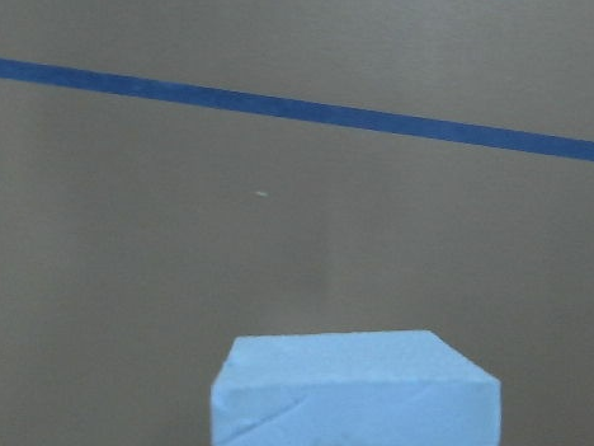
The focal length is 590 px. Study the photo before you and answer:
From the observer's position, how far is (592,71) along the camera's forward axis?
32.4 cm

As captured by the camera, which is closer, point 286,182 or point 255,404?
point 255,404

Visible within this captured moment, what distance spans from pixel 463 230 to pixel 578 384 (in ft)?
0.344

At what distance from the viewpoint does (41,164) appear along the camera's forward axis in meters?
0.312

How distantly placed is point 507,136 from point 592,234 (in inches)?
2.83

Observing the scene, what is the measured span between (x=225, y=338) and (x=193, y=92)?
5.27 inches

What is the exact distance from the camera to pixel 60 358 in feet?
1.026

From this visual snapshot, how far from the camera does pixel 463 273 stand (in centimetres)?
32.1

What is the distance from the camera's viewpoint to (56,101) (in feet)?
1.025

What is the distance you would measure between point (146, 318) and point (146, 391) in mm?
39

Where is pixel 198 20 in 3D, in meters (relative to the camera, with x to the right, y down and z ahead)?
(-0.054, -0.110, 0.315)

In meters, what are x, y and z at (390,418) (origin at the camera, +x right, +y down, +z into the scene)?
(0.023, 0.049, 0.148)

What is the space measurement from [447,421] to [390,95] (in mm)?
209

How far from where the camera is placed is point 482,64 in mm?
322

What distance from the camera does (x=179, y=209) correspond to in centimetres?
31.5

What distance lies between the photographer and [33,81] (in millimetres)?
312

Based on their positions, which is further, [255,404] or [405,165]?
[405,165]

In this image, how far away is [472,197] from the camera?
0.321 m

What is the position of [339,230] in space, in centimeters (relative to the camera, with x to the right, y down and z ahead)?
(2.3, 0.4, 31.8)

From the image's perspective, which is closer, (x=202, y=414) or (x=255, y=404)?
(x=255, y=404)

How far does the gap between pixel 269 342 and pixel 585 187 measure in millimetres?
226
